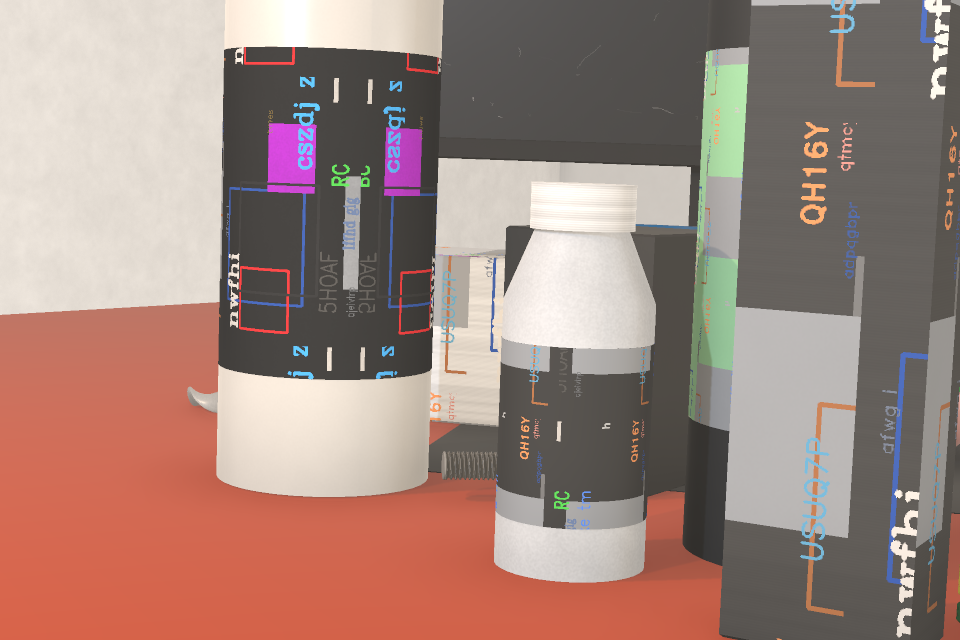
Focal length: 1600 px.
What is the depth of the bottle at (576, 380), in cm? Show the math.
Physical size ≈ 11.0 cm
Edge pixels: (569, 581), (583, 183)
Size in the image = √((583 - 569)² + (581 - 183)²) = 398 px
Distance = focal length · physical size / size in the image = 1600 · 11.0 / 398 = 44.2 cm
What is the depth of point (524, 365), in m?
0.443
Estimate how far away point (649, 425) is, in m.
0.454
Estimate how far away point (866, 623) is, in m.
0.377
